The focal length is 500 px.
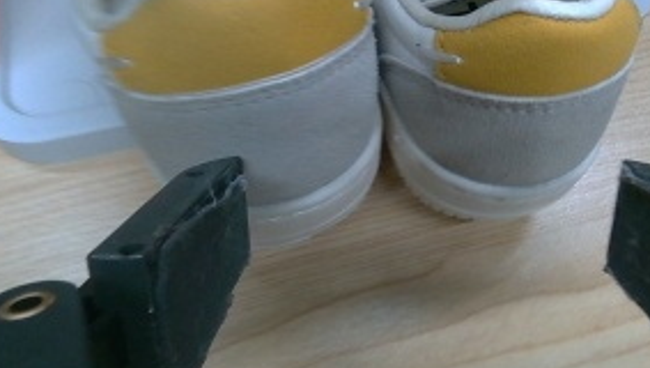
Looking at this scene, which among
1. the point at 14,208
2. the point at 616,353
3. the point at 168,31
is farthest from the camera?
the point at 14,208

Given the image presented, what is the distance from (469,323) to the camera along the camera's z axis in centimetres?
13.9

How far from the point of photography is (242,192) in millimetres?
89

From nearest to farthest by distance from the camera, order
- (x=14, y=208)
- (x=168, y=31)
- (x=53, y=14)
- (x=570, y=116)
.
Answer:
1. (x=168, y=31)
2. (x=570, y=116)
3. (x=14, y=208)
4. (x=53, y=14)

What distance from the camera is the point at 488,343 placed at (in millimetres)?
136

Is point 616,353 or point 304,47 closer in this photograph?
point 304,47

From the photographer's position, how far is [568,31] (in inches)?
3.35

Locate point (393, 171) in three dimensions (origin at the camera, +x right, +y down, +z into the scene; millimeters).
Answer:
(23, -4, 160)

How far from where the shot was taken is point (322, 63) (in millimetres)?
81

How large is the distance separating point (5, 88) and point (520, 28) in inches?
6.04

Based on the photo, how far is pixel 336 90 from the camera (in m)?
0.086

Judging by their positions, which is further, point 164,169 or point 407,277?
point 407,277

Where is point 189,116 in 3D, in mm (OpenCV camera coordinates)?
(-22, -11, 83)

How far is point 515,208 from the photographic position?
4.81 inches

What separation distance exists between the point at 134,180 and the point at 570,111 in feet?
0.413

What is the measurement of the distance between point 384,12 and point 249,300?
8.7cm

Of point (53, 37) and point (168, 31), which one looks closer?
point (168, 31)

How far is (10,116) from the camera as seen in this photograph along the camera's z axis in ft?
0.514

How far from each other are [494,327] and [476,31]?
87 millimetres

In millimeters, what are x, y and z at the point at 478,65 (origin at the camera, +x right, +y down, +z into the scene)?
(30, -23, 92)

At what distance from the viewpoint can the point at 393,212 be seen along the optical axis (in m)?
0.154

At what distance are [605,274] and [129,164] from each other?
15.0 cm

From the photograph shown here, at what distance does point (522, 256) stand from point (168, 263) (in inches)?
4.45
